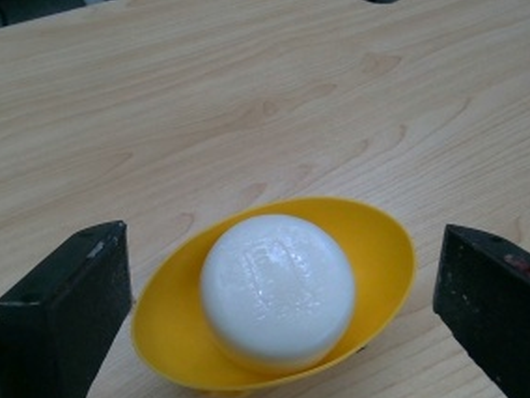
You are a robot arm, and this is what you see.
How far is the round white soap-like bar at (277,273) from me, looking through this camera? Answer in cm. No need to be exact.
Approximately 16 cm

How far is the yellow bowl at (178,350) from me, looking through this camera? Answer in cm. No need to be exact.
Approximately 17 cm

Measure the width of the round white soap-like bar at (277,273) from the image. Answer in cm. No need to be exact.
Approximately 6 cm

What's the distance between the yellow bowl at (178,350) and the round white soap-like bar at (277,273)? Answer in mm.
Approximately 54 mm

